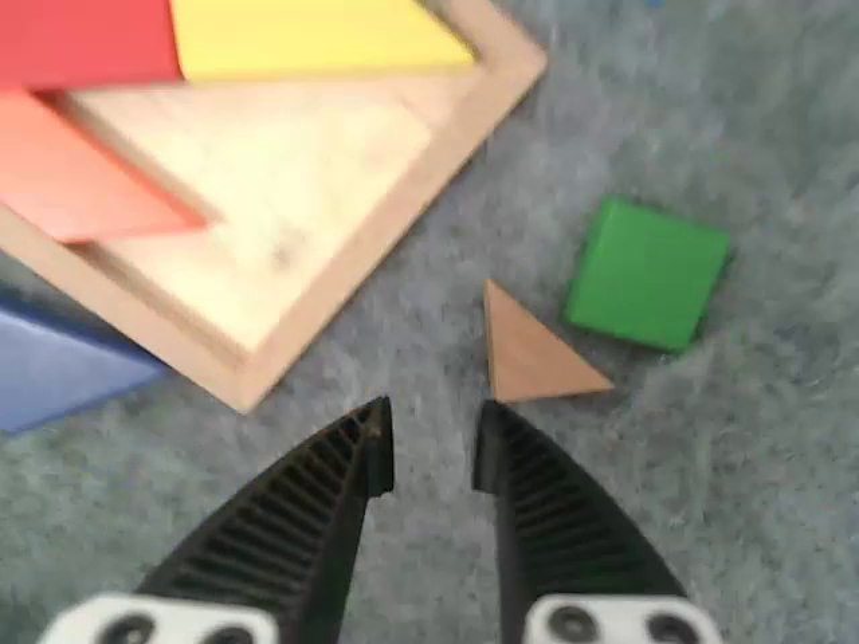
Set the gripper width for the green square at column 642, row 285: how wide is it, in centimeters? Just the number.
3.7
